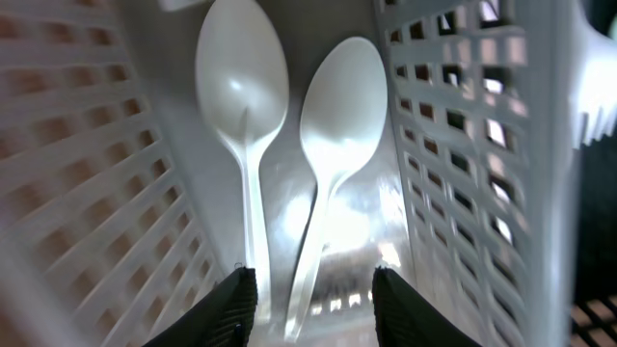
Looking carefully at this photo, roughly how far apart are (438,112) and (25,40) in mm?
121

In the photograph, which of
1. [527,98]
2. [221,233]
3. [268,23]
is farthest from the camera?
[221,233]

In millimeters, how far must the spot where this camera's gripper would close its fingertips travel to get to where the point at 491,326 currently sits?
65

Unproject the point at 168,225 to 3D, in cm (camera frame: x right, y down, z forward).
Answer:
(-5.9, 2.1, 12.8)

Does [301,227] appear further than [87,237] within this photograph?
Yes

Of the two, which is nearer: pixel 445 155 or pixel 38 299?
pixel 38 299

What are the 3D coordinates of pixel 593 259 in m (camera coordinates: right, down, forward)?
(0.160, 0.049, 0.176)

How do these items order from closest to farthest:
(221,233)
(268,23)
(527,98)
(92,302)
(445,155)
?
1. (527,98)
2. (92,302)
3. (445,155)
4. (268,23)
5. (221,233)

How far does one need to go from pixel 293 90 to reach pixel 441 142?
6.8 cm

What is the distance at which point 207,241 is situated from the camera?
16.0 centimetres

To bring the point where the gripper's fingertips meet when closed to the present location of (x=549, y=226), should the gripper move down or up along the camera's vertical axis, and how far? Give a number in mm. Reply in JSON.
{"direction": "up", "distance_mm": 22}

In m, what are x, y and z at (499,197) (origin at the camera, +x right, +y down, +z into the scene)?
(0.050, 0.006, 0.082)

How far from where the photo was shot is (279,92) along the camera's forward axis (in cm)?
13.5

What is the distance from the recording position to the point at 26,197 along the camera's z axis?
0.074m

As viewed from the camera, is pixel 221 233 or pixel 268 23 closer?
pixel 268 23

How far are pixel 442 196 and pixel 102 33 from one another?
0.140 metres

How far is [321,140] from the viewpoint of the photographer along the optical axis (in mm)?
150

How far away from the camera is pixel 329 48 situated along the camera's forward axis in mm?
136

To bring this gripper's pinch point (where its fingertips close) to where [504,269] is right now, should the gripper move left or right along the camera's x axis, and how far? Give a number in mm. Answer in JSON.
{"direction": "right", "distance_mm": 56}

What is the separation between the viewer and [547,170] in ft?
0.212

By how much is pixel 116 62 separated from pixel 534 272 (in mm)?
151

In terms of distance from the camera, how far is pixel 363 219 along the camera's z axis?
16.6cm

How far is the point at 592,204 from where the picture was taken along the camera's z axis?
164mm

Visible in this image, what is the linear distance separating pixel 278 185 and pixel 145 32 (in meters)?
0.089

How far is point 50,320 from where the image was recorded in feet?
0.246

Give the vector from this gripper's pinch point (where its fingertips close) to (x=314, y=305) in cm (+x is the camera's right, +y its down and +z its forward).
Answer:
(0.3, 4.4, 9.0)

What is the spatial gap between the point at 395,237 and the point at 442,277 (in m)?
0.035
